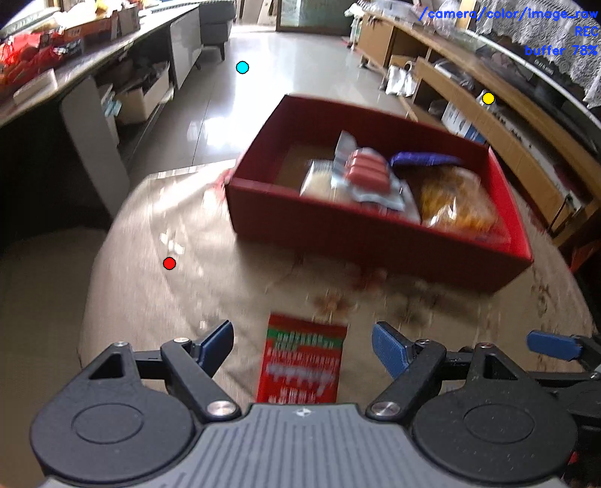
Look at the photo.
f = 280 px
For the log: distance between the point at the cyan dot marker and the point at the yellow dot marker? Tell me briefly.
Best guess: 47.2in.

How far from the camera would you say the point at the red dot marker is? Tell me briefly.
Estimated at 9.0in.

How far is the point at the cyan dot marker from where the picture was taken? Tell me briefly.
Maybe 45.8in.

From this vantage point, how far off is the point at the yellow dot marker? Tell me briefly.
Roughly 17.8in from the viewpoint.

